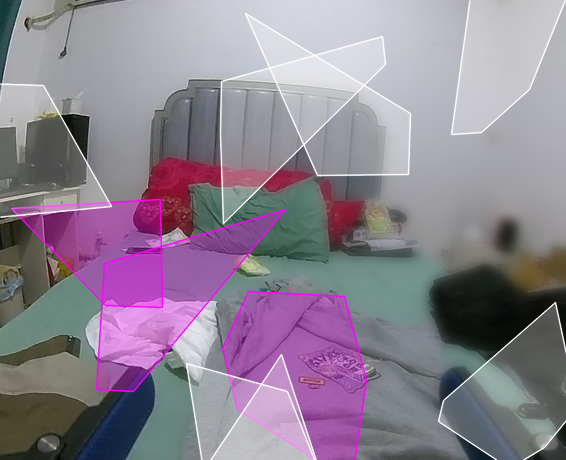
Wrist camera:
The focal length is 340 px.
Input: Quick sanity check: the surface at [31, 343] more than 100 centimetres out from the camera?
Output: no
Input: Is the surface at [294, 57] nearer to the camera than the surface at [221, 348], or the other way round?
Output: the surface at [221, 348]
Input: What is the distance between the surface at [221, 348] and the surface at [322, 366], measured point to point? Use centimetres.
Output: Somewhere around 21.1 centimetres.
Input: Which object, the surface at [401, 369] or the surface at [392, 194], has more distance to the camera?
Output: The surface at [392, 194].
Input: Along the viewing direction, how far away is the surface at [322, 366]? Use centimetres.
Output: Close to 65.3 centimetres.
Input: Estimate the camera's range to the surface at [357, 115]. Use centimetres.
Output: Estimated at 214.6 centimetres.
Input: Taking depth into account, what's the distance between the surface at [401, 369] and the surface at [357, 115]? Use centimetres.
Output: Just about 185.7 centimetres.
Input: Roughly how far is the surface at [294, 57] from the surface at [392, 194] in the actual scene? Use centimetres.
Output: Close to 118.1 centimetres.
